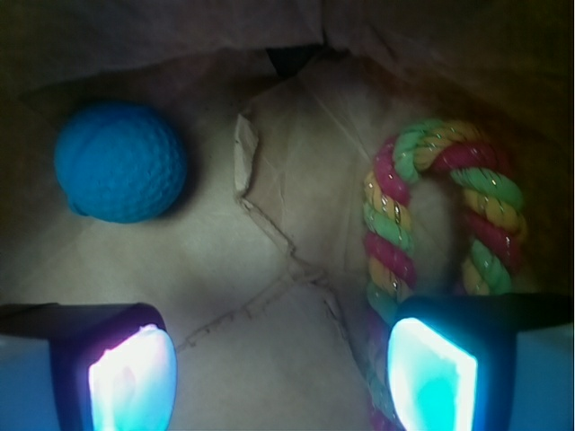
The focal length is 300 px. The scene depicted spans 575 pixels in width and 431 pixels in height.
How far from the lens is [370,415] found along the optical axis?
11.4 cm

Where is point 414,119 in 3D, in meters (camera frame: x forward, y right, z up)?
(0.106, 0.052, 0.037)

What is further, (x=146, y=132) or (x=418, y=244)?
(x=418, y=244)

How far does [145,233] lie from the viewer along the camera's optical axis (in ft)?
0.39

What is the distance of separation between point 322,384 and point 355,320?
0.03m

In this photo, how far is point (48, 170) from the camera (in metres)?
0.11

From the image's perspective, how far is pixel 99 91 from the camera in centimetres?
10.0

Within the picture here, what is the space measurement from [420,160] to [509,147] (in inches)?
1.10

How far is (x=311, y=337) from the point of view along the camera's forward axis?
0.12 m

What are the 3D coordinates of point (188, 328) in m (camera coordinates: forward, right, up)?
(0.115, -0.033, -0.043)

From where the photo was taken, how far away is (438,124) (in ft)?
0.33

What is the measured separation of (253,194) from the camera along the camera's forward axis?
4.52 inches

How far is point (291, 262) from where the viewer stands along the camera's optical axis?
0.12 metres

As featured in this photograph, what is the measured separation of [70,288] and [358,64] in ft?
0.47

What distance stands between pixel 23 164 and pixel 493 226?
16.6 centimetres

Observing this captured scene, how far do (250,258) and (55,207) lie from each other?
0.265ft

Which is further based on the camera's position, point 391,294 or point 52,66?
point 391,294

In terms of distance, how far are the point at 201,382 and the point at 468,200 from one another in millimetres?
120

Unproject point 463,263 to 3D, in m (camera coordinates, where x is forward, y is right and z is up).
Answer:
(0.106, 0.070, -0.016)

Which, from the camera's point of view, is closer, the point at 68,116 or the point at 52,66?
the point at 52,66

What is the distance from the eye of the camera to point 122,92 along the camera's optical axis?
10.7cm
